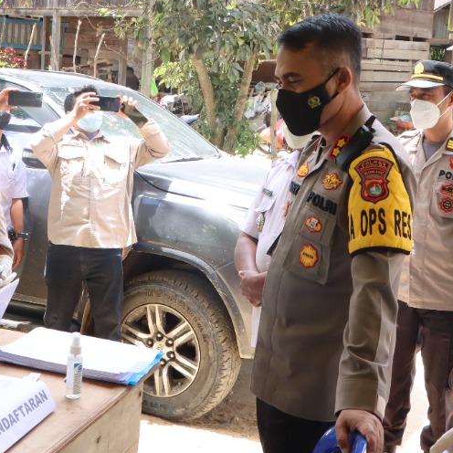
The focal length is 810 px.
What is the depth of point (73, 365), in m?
2.52
